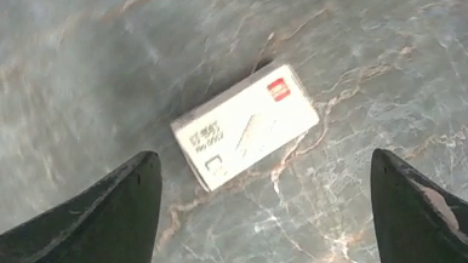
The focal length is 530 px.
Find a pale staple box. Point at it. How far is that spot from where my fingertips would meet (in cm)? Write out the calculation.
Where the fingertips would meet: at (263, 163), depth ~ 14.9 cm
Pale staple box: at (260, 114), depth ~ 21.8 cm
Ahead = object depth - fingertip depth = 21.8 - 14.9 = 6.9 cm
Right of the fingertips ~ -0.2 cm
Down from the fingertips ~ -1.1 cm
Total distance = sqrt(ahead**2 + right**2 + down**2) = sqrt(6.9**2 + (-0.2)**2 + (-1.1)**2) = 7.0 cm
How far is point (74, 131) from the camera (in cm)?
21.7
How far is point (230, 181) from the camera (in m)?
0.237
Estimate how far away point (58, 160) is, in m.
0.217
